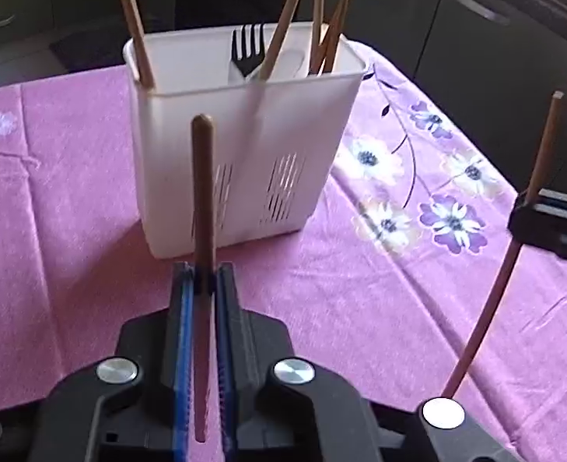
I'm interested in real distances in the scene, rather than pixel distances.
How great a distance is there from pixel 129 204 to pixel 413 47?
0.862 m

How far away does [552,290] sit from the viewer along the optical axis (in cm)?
40.8

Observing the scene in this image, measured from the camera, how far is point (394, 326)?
35.8 centimetres

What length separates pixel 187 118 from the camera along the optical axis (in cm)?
24.9

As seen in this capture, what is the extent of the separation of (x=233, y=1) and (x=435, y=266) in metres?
1.293

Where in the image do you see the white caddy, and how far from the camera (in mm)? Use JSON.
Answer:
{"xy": [246, 149], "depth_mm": 290}

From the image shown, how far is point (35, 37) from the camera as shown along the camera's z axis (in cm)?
161.6

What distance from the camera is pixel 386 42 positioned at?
1.065 metres

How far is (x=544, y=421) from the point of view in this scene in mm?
321

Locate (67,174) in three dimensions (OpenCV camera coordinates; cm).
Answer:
(-18.9, -4.7, 38.7)

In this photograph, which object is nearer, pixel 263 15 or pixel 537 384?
pixel 537 384

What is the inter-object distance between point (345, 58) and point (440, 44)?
0.779 metres

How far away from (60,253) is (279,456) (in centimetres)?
31.2

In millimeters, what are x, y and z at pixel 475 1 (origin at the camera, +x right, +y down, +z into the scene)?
(410, -442, 839)

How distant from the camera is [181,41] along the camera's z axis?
27.4 cm

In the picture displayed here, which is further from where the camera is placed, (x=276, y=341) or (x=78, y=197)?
(x=78, y=197)

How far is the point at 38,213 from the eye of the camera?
1.165 ft

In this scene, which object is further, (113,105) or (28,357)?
(113,105)
